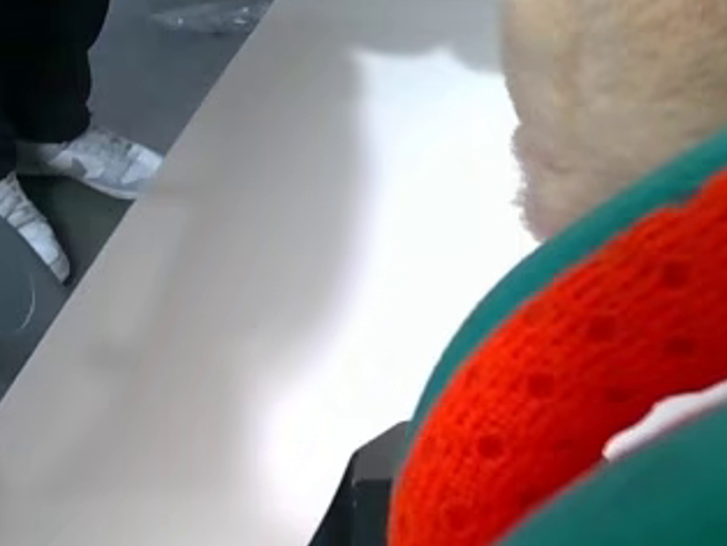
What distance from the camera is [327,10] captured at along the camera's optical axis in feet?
1.329

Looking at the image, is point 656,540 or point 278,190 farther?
point 278,190

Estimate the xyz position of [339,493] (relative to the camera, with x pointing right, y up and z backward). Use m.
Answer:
(-0.002, -0.020, -0.081)

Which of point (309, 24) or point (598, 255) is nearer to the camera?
point (598, 255)

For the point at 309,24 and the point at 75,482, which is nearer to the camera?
the point at 75,482

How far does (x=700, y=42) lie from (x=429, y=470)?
1.68 inches

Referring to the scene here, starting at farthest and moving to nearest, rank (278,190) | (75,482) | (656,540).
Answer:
(278,190) → (75,482) → (656,540)

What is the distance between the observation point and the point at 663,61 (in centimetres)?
7.9

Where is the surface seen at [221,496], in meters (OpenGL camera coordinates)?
(-0.038, -0.059, -0.238)

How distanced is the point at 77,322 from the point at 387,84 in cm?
16.8

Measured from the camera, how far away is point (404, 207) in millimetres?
330

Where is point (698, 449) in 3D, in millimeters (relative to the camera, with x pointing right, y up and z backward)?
(23, -12, -61)

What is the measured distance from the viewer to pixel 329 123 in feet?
1.161

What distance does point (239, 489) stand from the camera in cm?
24.1

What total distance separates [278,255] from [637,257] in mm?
246

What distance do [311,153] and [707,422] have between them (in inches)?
11.31

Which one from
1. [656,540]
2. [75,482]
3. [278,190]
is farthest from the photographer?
[278,190]

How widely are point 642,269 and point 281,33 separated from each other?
341 mm

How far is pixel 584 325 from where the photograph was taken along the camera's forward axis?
2.54 inches

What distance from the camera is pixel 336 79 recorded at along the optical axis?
37.4 centimetres

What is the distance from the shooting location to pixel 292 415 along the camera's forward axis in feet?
0.854

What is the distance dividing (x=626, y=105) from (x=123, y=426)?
0.197 metres

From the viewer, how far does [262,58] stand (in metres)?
0.374
